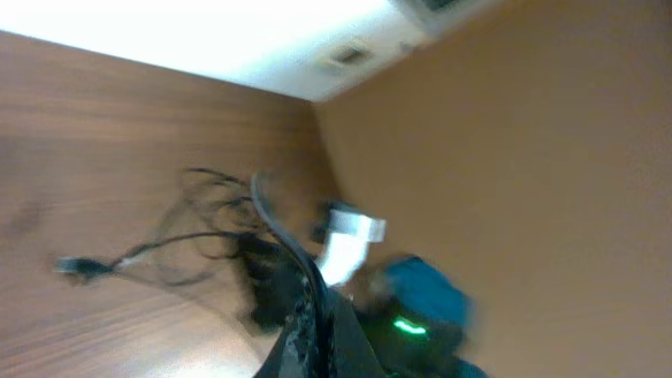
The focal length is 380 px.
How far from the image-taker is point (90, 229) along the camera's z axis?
486 mm

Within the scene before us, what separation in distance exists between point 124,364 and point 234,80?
572 millimetres

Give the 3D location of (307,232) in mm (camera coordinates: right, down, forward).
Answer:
(-66, 100, 874)

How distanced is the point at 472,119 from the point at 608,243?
37.3 cm

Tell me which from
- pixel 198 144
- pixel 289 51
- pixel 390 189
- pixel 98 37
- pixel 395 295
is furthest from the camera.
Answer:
pixel 390 189

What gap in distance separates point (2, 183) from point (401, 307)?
47.1cm

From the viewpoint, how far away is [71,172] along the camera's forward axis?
1.601 ft

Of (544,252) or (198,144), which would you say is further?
(544,252)

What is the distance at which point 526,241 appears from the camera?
820mm

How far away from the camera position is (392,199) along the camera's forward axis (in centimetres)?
98.4

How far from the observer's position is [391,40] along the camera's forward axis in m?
0.853

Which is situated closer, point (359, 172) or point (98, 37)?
point (98, 37)

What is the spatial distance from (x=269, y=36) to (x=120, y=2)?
0.844 feet

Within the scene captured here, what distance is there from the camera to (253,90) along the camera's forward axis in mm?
872

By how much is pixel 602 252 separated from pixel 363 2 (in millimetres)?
674

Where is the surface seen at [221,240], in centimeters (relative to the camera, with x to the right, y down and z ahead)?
(-20.3, 9.0, 66.0)

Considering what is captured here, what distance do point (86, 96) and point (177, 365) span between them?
41.2 cm

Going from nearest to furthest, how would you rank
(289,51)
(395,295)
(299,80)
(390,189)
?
(395,295) → (289,51) → (299,80) → (390,189)

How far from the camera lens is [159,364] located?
507 mm

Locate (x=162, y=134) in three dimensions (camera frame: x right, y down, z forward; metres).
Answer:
(-0.294, -0.093, 0.627)

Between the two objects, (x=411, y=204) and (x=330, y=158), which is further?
(x=330, y=158)

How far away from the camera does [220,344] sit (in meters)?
0.594

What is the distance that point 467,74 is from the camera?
2.861ft
